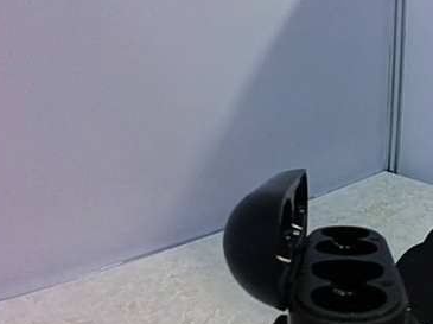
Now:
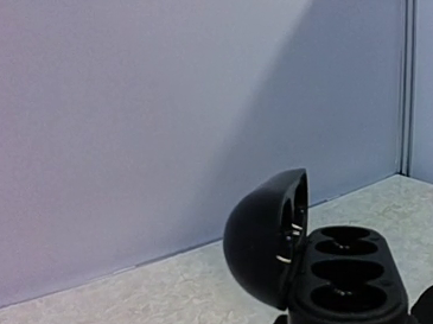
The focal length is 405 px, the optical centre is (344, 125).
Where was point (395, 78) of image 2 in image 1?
[384, 76]
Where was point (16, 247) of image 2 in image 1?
[3, 243]
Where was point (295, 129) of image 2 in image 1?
[283, 126]
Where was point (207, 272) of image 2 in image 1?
[193, 268]
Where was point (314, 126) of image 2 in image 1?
[302, 122]
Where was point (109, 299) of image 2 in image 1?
[96, 296]
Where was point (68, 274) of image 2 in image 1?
[55, 271]
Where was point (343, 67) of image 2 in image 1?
[331, 63]
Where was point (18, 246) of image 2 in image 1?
[5, 242]
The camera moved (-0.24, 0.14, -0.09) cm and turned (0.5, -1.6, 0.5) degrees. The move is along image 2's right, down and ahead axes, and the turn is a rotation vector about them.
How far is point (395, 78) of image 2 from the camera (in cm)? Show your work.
Same point in image 1: (384, 76)
Lens distortion: small
With the camera's turn undone = (384, 76) rotated by (-0.5, 1.6, -0.5) degrees = (395, 79)
Shift in y = 79 - 78 = 1 px, too small to triangulate
Depth by eye ≈ 110.3 cm
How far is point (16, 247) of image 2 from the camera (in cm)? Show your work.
Same point in image 1: (3, 243)
Lens distortion: too large to triangulate
Depth by eye ≈ 47.7 cm
